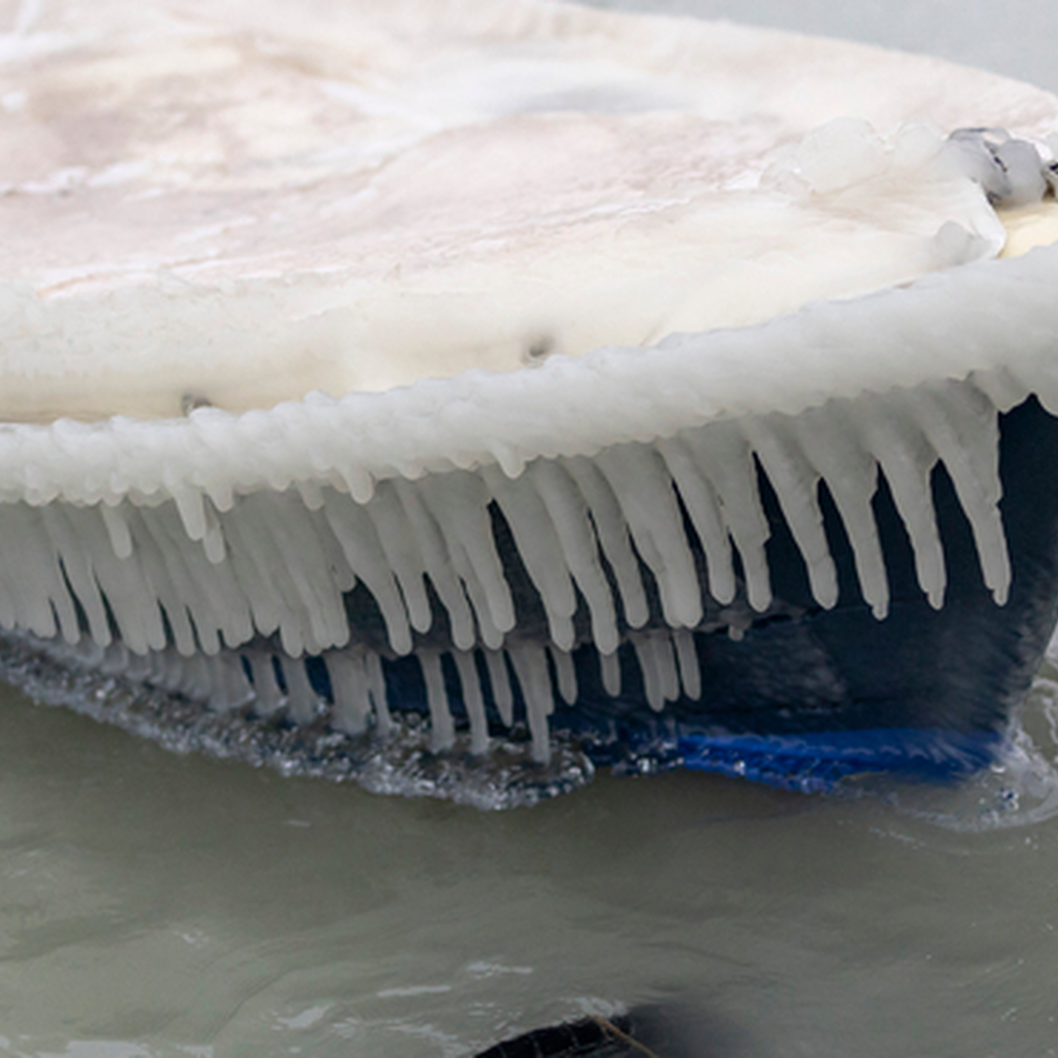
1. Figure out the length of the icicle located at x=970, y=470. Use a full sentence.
At its longest, the icicle located at x=970, y=470 measures roughly 25 centimeters.
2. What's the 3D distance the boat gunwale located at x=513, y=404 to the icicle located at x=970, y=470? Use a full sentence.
The vector from the boat gunwale located at x=513, y=404 to the icicle located at x=970, y=470 has a length of 52 centimeters.
